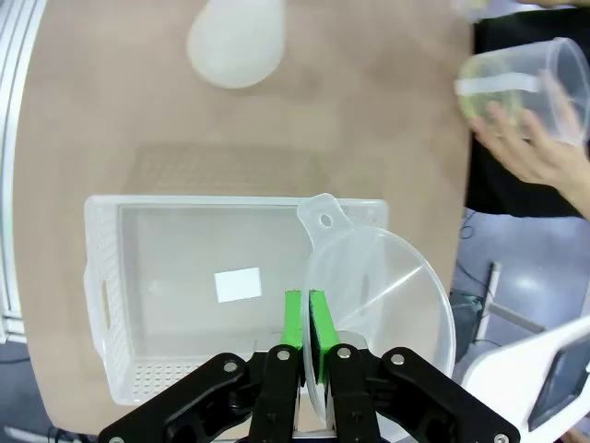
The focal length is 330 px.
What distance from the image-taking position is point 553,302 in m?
2.06

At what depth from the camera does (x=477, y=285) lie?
1.72 meters

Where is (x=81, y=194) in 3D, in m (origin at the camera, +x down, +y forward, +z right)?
(-0.032, 0.310, -0.235)

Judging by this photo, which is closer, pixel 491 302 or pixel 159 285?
pixel 159 285

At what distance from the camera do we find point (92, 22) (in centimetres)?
28.0

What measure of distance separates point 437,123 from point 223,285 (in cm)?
35.0

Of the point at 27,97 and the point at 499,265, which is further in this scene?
the point at 499,265

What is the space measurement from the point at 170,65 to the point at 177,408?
0.34 meters

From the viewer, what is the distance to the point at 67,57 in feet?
0.92

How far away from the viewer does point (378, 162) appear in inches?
15.83

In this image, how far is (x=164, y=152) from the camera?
33.1 cm

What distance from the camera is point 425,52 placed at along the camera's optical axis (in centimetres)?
39.8

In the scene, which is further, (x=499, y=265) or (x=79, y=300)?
(x=499, y=265)

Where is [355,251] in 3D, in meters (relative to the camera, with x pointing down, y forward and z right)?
(0.014, 0.169, 0.030)

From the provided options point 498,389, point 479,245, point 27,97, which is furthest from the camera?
point 479,245

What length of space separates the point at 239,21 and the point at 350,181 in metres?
0.23

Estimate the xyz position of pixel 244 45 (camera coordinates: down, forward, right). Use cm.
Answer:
(-19.9, 33.5, -5.9)

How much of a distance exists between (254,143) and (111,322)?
0.25 meters

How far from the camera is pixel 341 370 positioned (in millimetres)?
93

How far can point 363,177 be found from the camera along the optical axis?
40.0 cm

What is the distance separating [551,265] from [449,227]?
2.30 m

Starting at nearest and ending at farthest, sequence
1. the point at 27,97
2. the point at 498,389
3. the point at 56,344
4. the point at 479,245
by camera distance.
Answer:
the point at 27,97 → the point at 56,344 → the point at 498,389 → the point at 479,245

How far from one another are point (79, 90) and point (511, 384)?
0.94m
